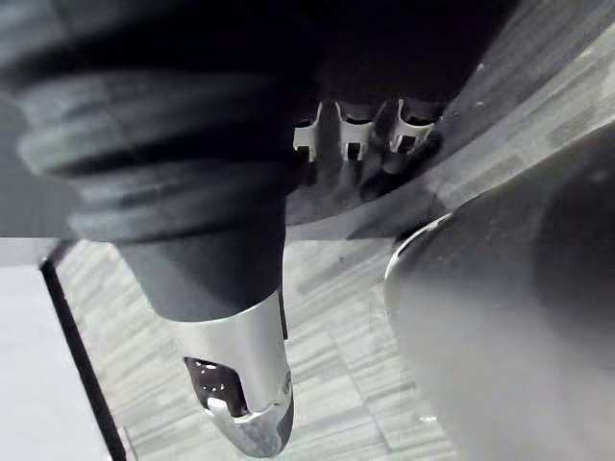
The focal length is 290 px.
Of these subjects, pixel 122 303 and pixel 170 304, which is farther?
pixel 122 303

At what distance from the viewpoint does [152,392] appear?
99.3 centimetres

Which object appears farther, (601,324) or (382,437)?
(382,437)

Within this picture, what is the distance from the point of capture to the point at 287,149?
0.060 metres

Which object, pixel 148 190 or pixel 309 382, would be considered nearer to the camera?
pixel 148 190

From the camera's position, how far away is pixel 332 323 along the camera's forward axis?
65.9cm

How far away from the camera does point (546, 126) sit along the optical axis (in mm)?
494

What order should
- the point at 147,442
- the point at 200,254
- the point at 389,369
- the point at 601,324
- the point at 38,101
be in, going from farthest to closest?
the point at 147,442
the point at 389,369
the point at 601,324
the point at 200,254
the point at 38,101

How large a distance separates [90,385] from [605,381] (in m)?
1.445

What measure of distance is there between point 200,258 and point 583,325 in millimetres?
140

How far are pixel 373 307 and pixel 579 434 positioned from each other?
1.660ft

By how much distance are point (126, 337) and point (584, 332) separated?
4.157ft

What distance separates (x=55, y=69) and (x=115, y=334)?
4.341 ft

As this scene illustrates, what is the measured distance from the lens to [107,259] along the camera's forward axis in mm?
1136

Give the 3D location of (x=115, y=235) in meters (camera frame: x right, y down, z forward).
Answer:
(-0.037, -0.001, 0.057)

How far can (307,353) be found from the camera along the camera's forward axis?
690 millimetres

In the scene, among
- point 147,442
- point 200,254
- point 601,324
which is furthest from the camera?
point 147,442

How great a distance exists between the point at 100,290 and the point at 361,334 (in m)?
1.083

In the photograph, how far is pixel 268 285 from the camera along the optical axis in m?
0.071

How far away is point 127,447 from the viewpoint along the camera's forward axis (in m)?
1.065

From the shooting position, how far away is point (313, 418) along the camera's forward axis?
0.682 metres

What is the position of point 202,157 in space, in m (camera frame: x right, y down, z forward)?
(-0.017, -0.014, 0.049)

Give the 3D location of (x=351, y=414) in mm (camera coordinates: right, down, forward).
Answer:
(111, 384, 638)
